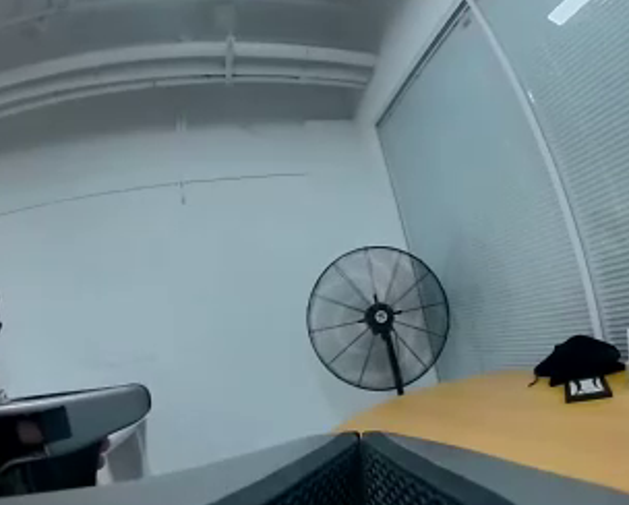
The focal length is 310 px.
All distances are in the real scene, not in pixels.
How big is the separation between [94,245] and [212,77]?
1240mm

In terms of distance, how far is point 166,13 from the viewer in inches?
79.43

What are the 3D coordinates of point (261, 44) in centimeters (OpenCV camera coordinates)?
(-35.1, -124.4, 173.5)

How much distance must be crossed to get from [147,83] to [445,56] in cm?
170.4

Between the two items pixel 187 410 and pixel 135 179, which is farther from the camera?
pixel 135 179

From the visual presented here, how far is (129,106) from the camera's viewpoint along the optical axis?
2.07 meters

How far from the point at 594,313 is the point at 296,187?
1.82 m

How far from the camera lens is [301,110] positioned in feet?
7.68

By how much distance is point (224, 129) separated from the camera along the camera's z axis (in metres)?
2.16

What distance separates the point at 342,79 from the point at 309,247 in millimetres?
1204

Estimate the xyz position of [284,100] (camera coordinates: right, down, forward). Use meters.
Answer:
(-0.257, -1.176, 2.348)

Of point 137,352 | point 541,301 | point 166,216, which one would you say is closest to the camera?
point 541,301

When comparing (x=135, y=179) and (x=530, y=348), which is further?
(x=135, y=179)

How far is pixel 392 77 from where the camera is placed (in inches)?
71.75

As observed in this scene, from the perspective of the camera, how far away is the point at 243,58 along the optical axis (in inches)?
71.71

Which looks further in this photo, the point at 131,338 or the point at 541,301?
the point at 131,338

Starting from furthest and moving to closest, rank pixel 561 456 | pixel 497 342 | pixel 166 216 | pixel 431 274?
pixel 166 216 > pixel 431 274 > pixel 497 342 > pixel 561 456

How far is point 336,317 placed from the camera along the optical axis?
1.63 meters

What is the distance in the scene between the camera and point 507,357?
1.17 meters

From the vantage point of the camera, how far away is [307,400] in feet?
5.70

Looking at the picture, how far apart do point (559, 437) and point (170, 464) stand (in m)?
1.89

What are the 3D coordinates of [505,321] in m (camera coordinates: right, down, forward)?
(0.826, 0.299, 1.177)

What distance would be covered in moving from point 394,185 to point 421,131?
426 millimetres
